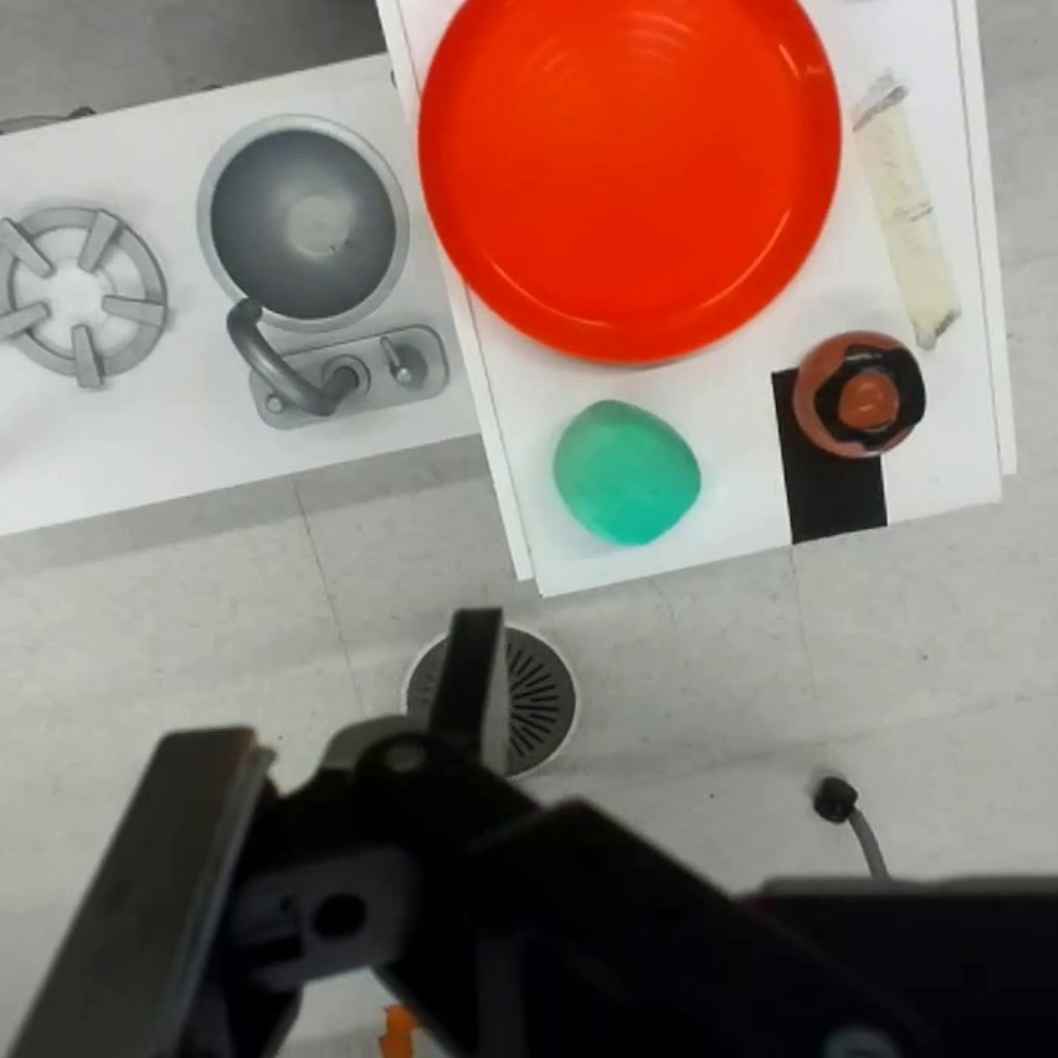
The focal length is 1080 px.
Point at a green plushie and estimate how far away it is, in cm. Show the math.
Location: (626, 468)
Edges: (571, 421), (674, 524)
Apparent size = √((674 − 571)² + (524 − 421)²) = 146 px
Real size ≈ 6.5 cm
Distance from the camera = focal length × real size / apparent size = 1080 × 6.5 / 146 = 48.1 cm
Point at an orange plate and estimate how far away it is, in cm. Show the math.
Location: (626, 115)
Edges: (423, 182), (835, 182)
Apparent size = 835 − 423 = 412 px
Real size ≈ 18.0 cm
Distance from the camera = focal length × real size / apparent size = 1080 × 18.0 / 412 = 47.2 cm
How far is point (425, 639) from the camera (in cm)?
141.1
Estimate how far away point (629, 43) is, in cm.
46.6
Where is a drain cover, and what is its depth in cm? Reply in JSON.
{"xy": [541, 685], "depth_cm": 141.0}
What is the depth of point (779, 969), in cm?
7.6
